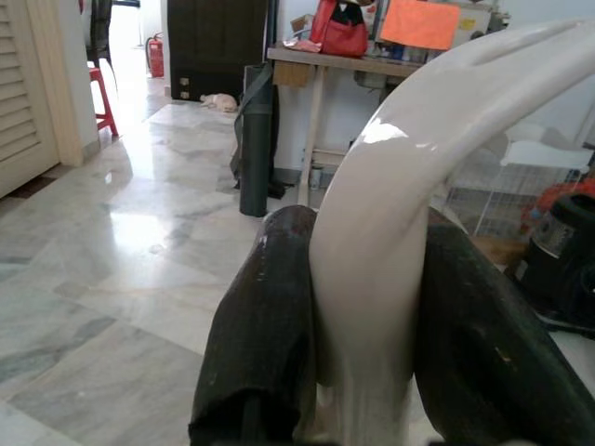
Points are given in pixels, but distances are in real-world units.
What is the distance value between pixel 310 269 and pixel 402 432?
5.0 centimetres

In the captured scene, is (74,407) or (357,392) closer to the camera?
(357,392)

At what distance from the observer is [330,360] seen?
0.07m

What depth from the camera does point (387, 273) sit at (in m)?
0.06

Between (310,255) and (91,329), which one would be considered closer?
(310,255)

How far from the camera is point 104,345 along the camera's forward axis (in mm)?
997

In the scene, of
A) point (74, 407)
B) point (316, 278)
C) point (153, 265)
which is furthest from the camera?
point (153, 265)

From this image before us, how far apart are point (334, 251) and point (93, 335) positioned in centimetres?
115.8

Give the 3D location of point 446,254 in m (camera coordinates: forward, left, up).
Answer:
(0.064, -0.025, -0.006)

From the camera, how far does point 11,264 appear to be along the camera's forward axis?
1.24 metres

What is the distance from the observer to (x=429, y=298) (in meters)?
0.06

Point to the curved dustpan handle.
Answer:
(390,213)

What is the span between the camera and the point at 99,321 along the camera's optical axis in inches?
41.85

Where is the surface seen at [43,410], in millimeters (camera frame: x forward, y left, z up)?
(845, 577, -436)

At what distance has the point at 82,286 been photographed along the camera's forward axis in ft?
3.88

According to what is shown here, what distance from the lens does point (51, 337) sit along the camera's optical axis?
3.278 ft
